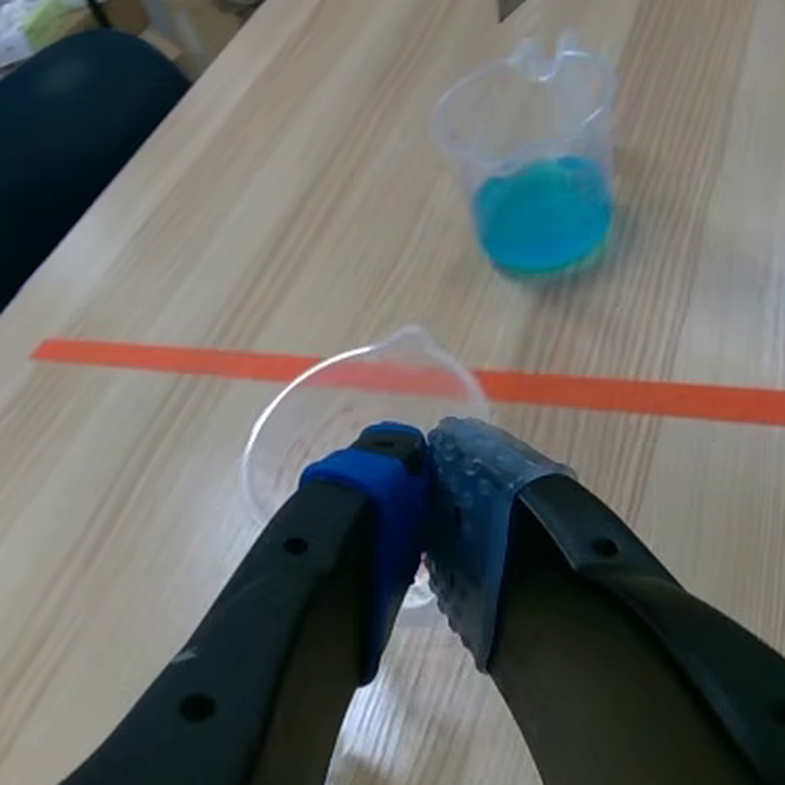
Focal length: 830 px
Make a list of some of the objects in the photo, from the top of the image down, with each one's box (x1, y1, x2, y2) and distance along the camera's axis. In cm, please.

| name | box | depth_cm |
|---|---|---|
| clear plastic beaker | [434, 32, 615, 276] | 47.0 |
| clear plastic beaker | [240, 326, 490, 606] | 32.7 |

